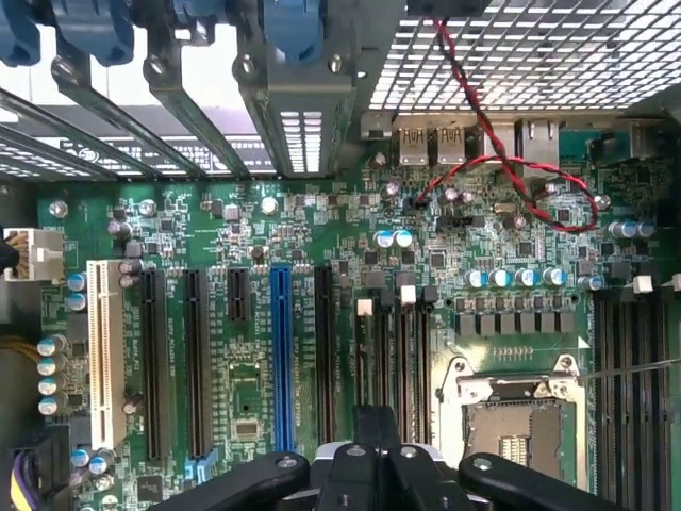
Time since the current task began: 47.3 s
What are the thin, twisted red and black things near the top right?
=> Electrical wires
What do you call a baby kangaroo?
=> A joey
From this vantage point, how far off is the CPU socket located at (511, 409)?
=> 21.1 cm
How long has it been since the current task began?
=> 47.3 seconds
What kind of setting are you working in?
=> Inside a computer case
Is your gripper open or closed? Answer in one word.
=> Closed
